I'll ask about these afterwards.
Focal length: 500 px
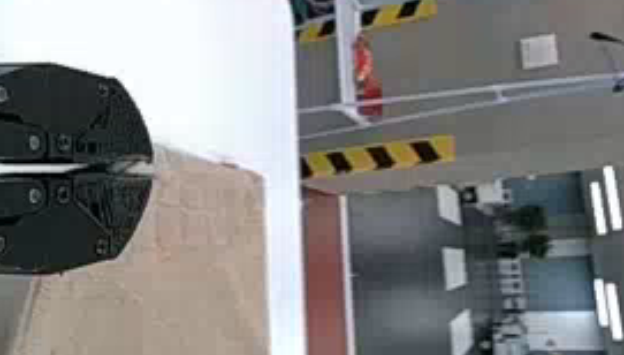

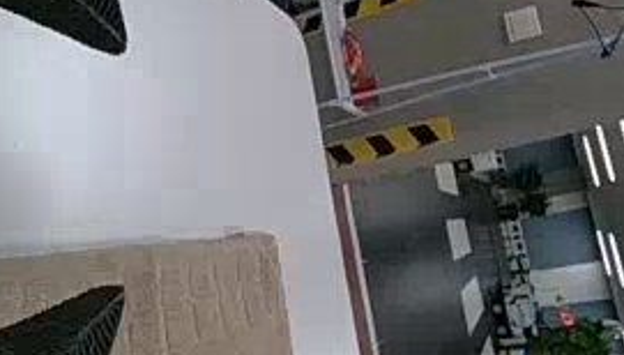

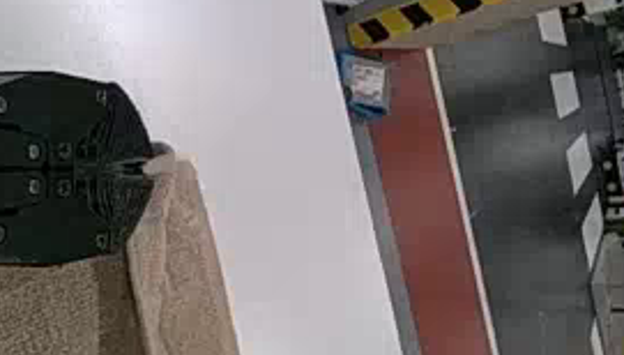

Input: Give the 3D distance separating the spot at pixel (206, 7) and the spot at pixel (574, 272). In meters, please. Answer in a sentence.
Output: In the real scene, the spot at pixel (206, 7) and the spot at pixel (574, 272) are separated by 5.7 m, point to point.
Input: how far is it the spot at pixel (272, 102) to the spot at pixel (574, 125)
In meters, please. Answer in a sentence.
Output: A straight line from the spot at pixel (272, 102) to the spot at pixel (574, 125) would be 7.3 m long.
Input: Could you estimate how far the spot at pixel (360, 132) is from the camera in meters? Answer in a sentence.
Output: The spot at pixel (360, 132) appears at a camera distance of 2.1 m.
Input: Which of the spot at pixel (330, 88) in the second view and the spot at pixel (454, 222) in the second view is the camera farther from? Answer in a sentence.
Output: Between the spot at pixel (454, 222) in the second view and the spot at pixel (330, 88) in the second view, the one that lies farther from the camera is the spot at pixel (454, 222) in the second view.
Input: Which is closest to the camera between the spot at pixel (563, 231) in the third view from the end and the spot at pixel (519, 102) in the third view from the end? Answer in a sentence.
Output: The spot at pixel (563, 231) in the third view from the end and the spot at pixel (519, 102) in the third view from the end differ in depth, and the closer of them is the spot at pixel (519, 102) in the third view from the end.
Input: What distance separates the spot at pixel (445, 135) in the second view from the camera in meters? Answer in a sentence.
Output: The distance from the camera to the spot at pixel (445, 135) in the second view comes out to 2.1 m.
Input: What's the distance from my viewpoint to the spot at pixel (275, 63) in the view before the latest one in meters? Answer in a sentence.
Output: The spot at pixel (275, 63) in the view before the latest one lies at roughly 0.6 m from the camera.
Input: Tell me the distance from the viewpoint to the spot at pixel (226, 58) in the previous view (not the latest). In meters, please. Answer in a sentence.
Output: Looking through the camera, the spot at pixel (226, 58) in the previous view (not the latest) is about 0.5 m away.
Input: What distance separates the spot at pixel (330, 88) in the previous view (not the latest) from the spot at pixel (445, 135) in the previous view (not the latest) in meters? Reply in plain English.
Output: Straight-line distance, the spot at pixel (330, 88) in the previous view (not the latest) to the spot at pixel (445, 135) in the previous view (not the latest): 0.6 m.
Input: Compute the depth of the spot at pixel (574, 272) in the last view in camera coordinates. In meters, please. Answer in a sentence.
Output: Relative to the camera, the spot at pixel (574, 272) in the last view sits at a depth of 5.2 m.
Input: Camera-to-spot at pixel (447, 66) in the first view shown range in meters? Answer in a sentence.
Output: The distance from the camera to the spot at pixel (447, 66) in the first view shown is 2.1 m.
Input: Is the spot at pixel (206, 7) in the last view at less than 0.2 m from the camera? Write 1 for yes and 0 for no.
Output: 0
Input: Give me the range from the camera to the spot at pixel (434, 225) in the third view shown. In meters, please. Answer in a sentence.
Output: The camera is separated from the spot at pixel (434, 225) in the third view shown by 2.6 m.
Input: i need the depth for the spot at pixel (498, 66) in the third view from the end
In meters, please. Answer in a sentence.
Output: The spot at pixel (498, 66) in the third view from the end sits 2.0 m from the camera.
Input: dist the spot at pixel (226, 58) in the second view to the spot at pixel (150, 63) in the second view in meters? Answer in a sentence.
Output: The straight-line distance between the spot at pixel (226, 58) in the second view and the spot at pixel (150, 63) in the second view is 0.1 m.
